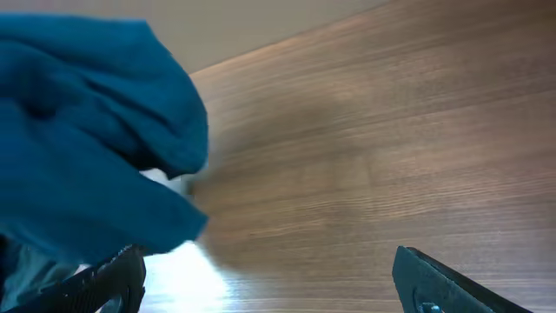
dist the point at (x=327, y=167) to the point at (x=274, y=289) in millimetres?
190 millimeters
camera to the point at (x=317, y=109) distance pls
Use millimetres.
480 millimeters
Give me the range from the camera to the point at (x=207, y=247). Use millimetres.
446 millimeters
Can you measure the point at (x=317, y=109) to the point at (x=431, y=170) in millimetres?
199 millimeters
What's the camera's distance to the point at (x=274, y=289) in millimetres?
385 millimeters
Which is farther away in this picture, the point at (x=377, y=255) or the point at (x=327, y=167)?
The point at (x=327, y=167)
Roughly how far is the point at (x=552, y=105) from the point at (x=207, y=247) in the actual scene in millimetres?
515 millimeters
